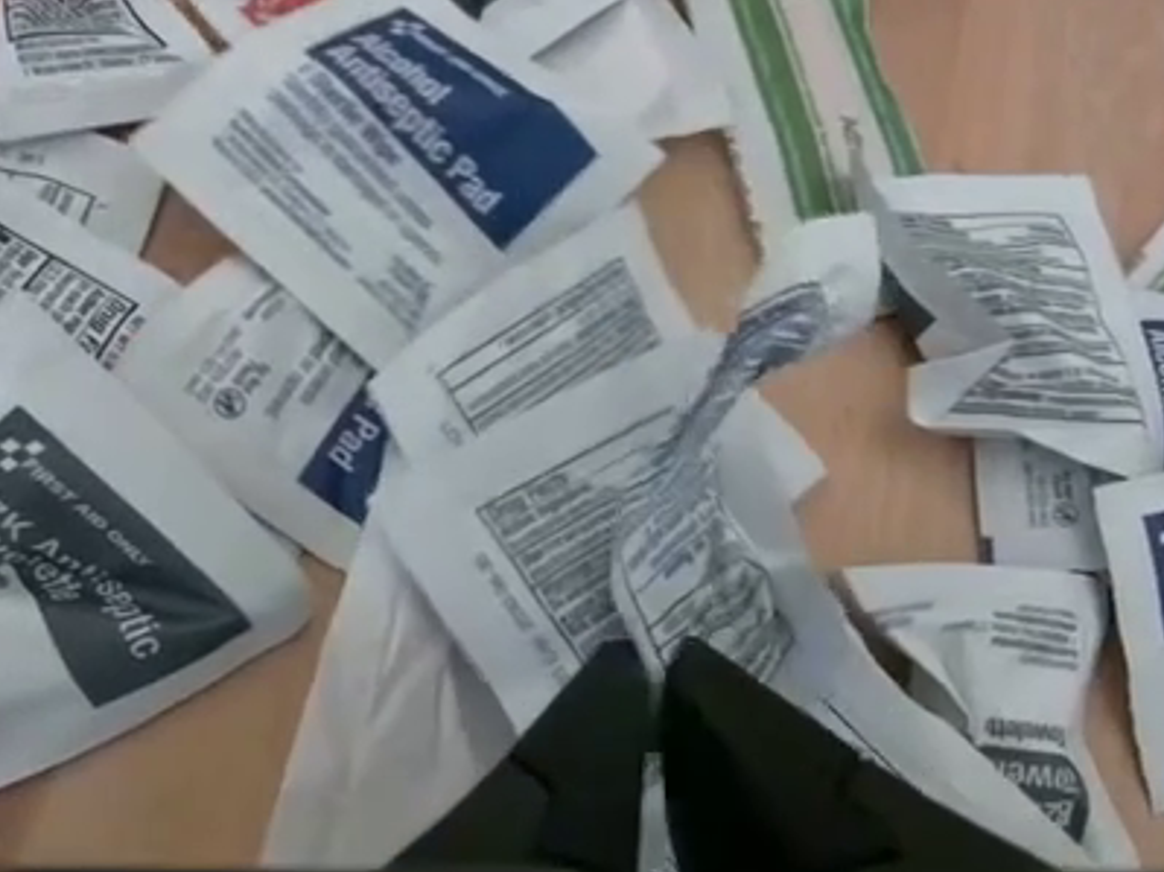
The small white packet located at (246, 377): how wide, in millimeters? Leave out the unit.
24

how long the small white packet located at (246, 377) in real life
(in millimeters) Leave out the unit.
35

